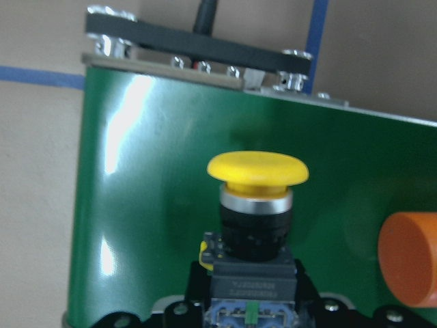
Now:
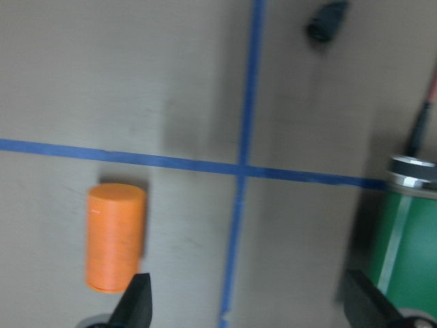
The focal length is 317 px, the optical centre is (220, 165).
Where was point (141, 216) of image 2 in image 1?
out of view
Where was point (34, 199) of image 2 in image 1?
out of view
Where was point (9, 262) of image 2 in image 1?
out of view
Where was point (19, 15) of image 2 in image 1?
out of view
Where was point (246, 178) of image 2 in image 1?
out of view
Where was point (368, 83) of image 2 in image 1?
out of view
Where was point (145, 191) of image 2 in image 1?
out of view
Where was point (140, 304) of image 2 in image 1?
on the gripper
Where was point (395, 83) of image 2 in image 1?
out of view
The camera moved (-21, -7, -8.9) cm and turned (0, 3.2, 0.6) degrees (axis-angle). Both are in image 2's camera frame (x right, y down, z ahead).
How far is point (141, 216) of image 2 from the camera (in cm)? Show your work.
Same point in image 1: out of view, so can't triangulate
Depth ≈ 26.8 cm
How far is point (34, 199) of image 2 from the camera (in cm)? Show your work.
Same point in image 1: out of view, so can't triangulate
Depth ≈ 28.2 cm
